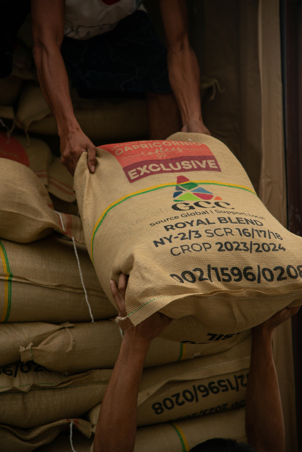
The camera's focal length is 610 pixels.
<question>Guess how far the dark shorts is from the lens.
A: 5.29 metres
B: 8.92 metres
C: 3.14 metres
D: 1.86 metres</question>
<answer>D</answer>
<question>Which sits further from the lens, the surface at (139, 102) or the white twine string at (79, 270)?
A: the surface at (139, 102)
B: the white twine string at (79, 270)</question>
<answer>A</answer>
<question>Need depth of the surface at (123, 81) from the camera.
A: 3.46 metres
B: 1.87 metres</question>
<answer>B</answer>
<question>Please give distance of the dark shorts at (119, 60) from the white twine string at (79, 270).
A: 0.68 metres
B: 1.28 metres</question>
<answer>A</answer>
<question>What's the camera's distance to the surface at (88, 30)?
A: 1.08 metres
B: 0.67 metres
C: 1.75 metres</question>
<answer>C</answer>
